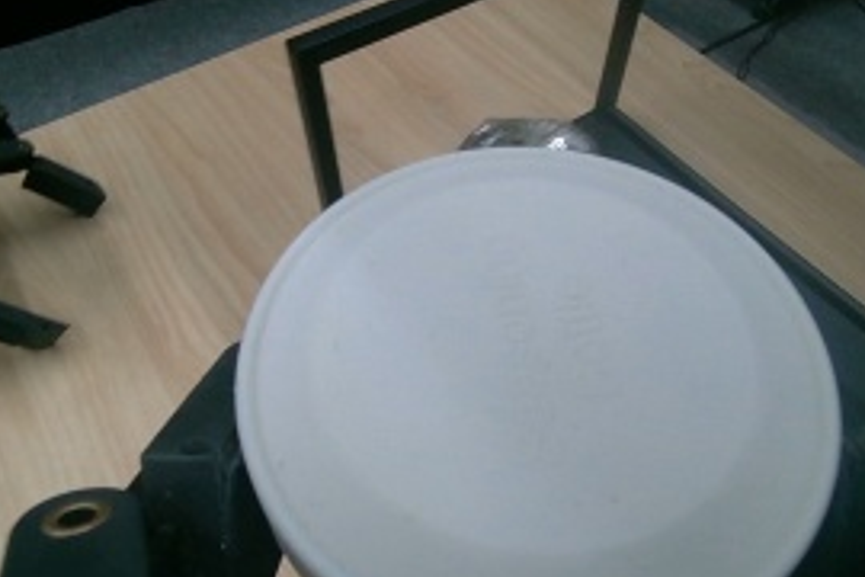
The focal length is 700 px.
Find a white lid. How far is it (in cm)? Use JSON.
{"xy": [543, 418], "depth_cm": 7.1}
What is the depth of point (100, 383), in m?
0.349
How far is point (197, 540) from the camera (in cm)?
7.0
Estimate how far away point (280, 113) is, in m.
0.465
